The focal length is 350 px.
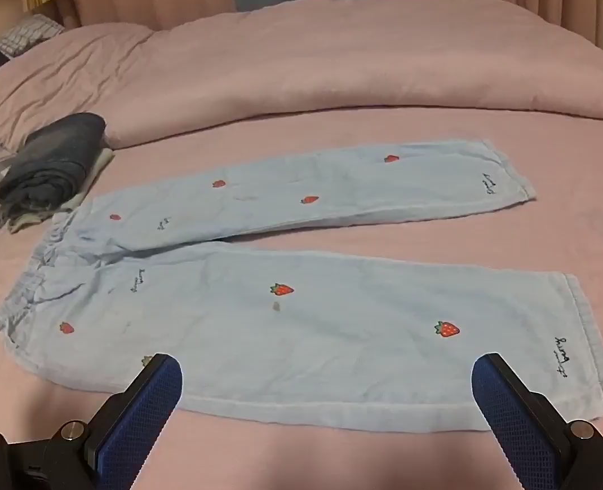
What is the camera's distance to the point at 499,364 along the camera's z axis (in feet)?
0.296

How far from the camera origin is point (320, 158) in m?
0.432

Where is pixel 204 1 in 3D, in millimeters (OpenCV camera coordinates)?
(-368, -879, 998)

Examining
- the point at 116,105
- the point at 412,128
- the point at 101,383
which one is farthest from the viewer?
the point at 116,105

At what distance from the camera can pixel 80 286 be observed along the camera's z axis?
372mm

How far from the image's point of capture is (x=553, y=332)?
0.198 meters

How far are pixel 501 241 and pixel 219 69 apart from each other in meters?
0.569

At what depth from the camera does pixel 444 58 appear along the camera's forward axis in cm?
46.1

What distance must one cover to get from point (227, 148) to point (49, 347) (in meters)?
0.384

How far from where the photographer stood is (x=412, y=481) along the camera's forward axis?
0.163 metres

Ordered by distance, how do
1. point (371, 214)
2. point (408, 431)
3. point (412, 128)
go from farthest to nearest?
point (412, 128), point (371, 214), point (408, 431)

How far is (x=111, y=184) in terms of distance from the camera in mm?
538

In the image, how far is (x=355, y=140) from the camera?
45.5cm

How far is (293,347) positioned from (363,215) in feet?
0.500

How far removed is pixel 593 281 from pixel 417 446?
8.01 inches

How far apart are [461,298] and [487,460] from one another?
0.408ft

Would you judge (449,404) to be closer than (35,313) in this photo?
Yes

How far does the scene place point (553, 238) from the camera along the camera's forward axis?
262 millimetres

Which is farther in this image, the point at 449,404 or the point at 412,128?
the point at 412,128

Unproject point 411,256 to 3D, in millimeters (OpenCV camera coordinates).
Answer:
(96, 10, 294)

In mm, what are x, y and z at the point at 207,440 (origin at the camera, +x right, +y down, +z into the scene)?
(-68, 136, 209)

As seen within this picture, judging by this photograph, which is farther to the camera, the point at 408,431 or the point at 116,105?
the point at 116,105

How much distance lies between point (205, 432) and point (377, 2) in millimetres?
934
